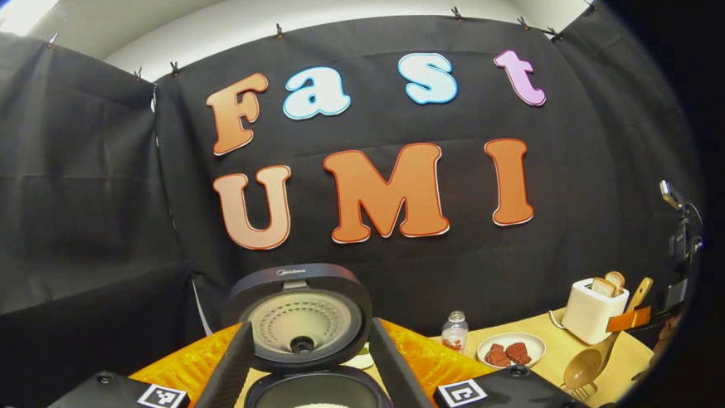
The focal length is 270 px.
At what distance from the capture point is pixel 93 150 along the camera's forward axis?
52.6 centimetres

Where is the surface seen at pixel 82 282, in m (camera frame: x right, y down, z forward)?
(-0.765, 0.252, 0.393)

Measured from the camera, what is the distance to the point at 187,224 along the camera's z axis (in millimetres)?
904

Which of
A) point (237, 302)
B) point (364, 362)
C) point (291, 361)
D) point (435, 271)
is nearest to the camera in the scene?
point (237, 302)

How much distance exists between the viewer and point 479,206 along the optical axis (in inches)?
30.08

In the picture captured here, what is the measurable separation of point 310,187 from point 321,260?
265 millimetres

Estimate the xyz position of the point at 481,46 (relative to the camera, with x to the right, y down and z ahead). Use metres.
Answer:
(0.507, -0.679, 0.784)

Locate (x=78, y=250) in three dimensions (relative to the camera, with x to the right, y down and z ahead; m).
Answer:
(-0.791, 0.148, 0.411)

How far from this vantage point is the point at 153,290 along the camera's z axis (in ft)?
2.230

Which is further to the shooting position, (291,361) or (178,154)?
(178,154)

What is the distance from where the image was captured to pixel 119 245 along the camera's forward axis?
588mm

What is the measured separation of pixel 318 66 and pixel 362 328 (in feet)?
3.059

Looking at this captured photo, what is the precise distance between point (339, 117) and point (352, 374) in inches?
31.25

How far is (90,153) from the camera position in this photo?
0.514m

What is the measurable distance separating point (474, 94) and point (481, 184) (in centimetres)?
34.2

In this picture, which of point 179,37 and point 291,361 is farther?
point 179,37

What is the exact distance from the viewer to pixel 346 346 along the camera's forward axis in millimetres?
400

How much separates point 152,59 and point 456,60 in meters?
1.537

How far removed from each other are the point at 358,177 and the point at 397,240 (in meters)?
0.243

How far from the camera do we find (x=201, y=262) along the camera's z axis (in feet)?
3.012

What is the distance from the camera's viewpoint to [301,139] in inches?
32.43

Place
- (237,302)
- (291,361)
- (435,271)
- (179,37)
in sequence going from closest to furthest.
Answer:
(237,302) < (291,361) < (435,271) < (179,37)

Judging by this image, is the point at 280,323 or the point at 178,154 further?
the point at 178,154
